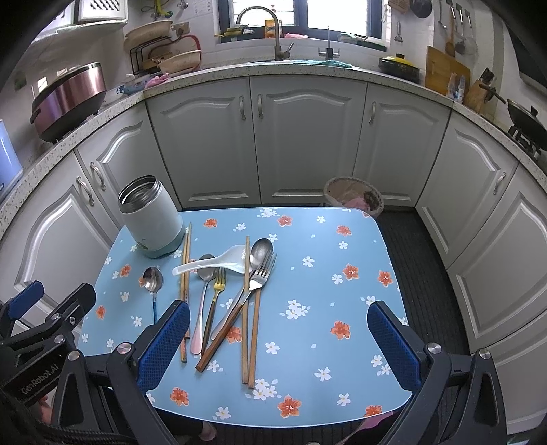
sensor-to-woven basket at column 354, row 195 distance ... 94.7 cm
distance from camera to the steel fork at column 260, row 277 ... 31.9 cm
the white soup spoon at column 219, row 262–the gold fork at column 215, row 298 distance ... 5.8 cm
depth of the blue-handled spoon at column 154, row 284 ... 30.8 cm
